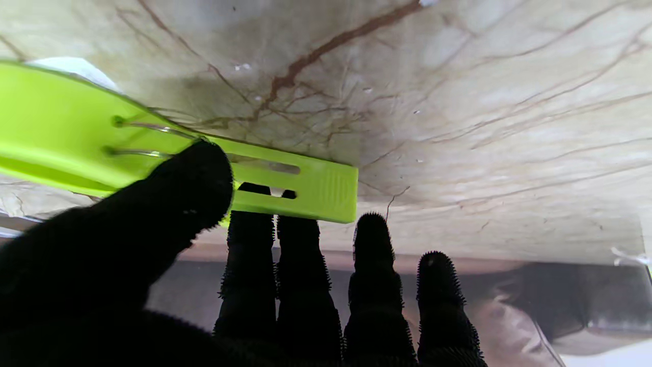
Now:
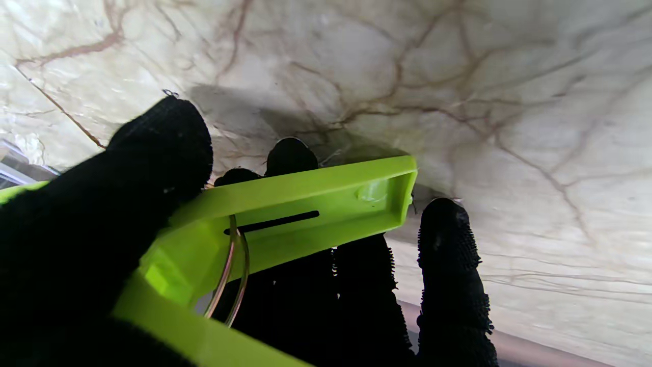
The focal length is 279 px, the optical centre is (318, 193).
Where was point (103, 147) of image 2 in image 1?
[77, 191]
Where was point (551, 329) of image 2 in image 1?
[441, 243]
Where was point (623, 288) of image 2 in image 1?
[430, 210]
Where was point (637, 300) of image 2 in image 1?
[444, 214]
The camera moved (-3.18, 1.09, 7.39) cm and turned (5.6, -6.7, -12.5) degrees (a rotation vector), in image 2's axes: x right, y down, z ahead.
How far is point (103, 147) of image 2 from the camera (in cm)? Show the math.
In image 1: (77, 191)
Lens distortion: small
With the camera's turn undone = (77, 191) rotated by (-5.6, 6.7, 12.5) degrees = (132, 173)
Shift in x = 132 - 103 = 29 px
Pixels from centre = 132 - 318 = -186 px
Depth = (focal length * move right - pixels from centre * move ahead) / shift = (279 * (-3.18) - (-186) * 7.39) / 29 = (-887.22 - (-1374.54)) / 29 = 487.32 / 29 = 16.8 cm
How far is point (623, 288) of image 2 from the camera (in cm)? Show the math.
In image 1: (430, 210)
Lens distortion: too large to triangulate
Depth by eye ~ 11.5 cm
